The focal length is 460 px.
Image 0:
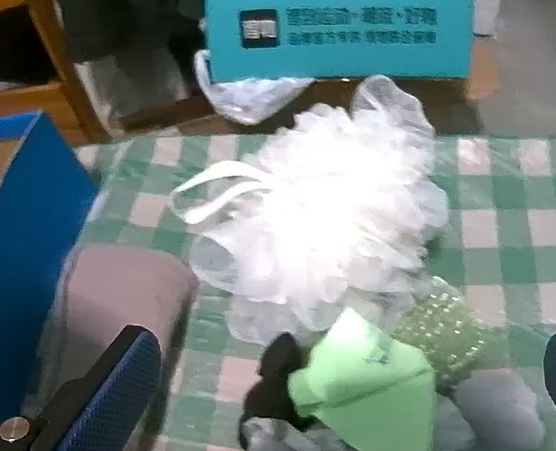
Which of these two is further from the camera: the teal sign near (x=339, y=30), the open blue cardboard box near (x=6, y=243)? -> The teal sign.
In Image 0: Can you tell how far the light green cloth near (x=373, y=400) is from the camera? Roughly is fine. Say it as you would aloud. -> Twenty-six centimetres.
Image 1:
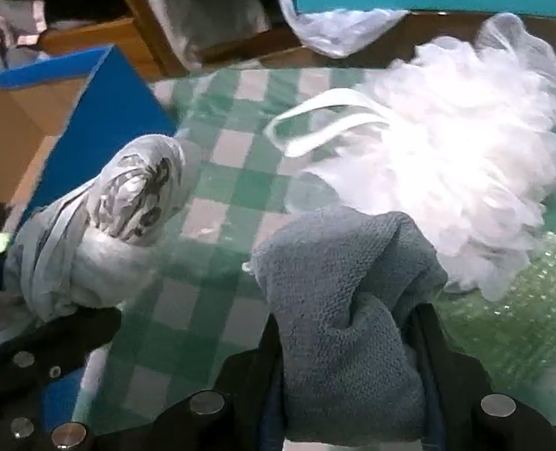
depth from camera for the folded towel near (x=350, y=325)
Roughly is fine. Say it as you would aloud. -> Nine centimetres.
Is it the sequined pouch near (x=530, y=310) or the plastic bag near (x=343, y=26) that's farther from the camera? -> The plastic bag.
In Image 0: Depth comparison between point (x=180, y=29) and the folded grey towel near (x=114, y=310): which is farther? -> Point (x=180, y=29).
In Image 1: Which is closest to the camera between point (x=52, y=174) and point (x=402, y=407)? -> Point (x=402, y=407).
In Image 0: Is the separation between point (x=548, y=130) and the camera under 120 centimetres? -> Yes.
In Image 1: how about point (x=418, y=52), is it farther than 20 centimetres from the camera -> Yes.
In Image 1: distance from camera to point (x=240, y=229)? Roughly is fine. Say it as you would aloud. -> Thirty-five centimetres.
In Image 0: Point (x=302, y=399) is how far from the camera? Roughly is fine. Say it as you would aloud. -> Twenty-six centimetres.
